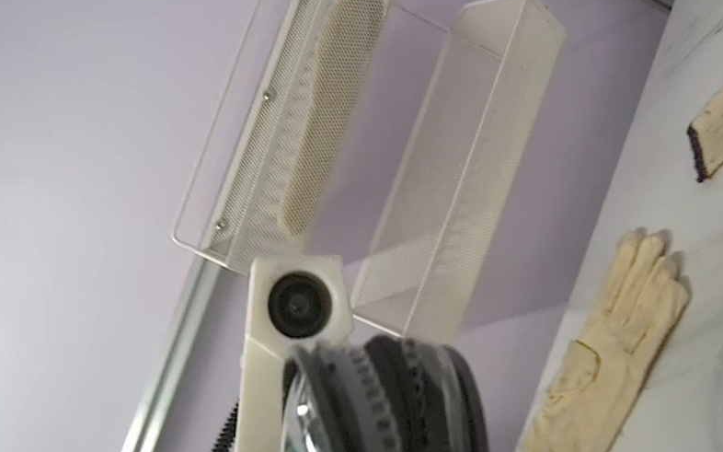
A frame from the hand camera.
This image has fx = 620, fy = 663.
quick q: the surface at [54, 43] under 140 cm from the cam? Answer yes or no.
yes

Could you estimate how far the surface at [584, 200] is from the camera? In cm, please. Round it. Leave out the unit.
75

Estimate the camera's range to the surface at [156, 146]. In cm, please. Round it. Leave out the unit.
70

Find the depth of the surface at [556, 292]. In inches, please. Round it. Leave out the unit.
29

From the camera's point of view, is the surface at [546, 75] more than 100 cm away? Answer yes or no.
no

